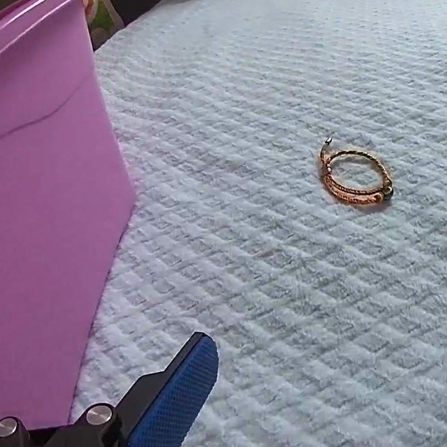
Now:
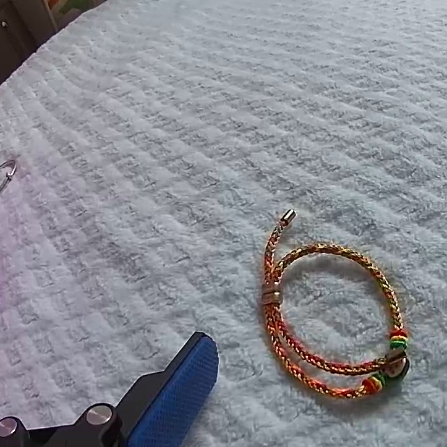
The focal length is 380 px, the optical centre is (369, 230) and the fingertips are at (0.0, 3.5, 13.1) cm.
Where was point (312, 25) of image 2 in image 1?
[317, 43]
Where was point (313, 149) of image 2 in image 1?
[335, 114]
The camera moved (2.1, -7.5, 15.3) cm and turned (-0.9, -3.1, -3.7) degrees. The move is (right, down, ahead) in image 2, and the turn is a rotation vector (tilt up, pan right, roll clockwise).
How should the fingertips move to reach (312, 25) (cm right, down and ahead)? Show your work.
Match in image 1: (317, 43)
Lens distortion: large, but it has little effect on this depth
Without the rotation = (317, 43) rotated by (0.9, 3.1, 3.7) degrees = (350, 34)
Shift in x = 350 - 312 = 38 px
Pixels from centre = 350 - 369 = -19 px
Depth = (focal length * move right - pixels from centre * move ahead) / shift = (380 * 2.1 - (-19) * 15.3) / 38 = (798 - (-290.7)) / 38 = 1088.7 / 38 = 28.7 cm
Right of the camera ~ -4.8 cm
Down from the camera ~ -17.5 cm
Offset = (right, down, depth) - fingertips = (-4.8, -17.5, 28.7) - (0.0, 3.5, 13.1) = (-4.8, -21.0, 15.6) cm
If I closed now, would that point be between the fingertips? no
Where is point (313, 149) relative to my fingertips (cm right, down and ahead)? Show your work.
Match in image 1: (335, 114)
Lens distortion: small
Without the rotation = (335, 114) rotated by (0.9, 3.1, 3.7) degrees = (363, 106)
Shift in x = 363 - 313 = 50 px
Pixels from centre = 363 - 369 = -6 px
Depth = (focal length * move right - pixels from centre * move ahead) / shift = (380 * 2.1 - (-6) * 15.3) / 50 = (798 - (-91.8)) / 50 = 889.8 / 50 = 17.8 cm
Right of the camera = (x - centre x) * depth / focal length = (313 - 369) * 17.8 / 380 = -2.6 cm
Down from the camera = (y - centre y) * depth / focal length = (149 - 230) * 17.8 / 380 = -3.8 cm
Offset = (right, down, depth) - fingertips = (-2.6, -3.8, 17.8) - (0.0, 3.5, 13.1) = (-2.6, -7.3, 4.7) cm
If I closed now, would that point be between the fingertips? no
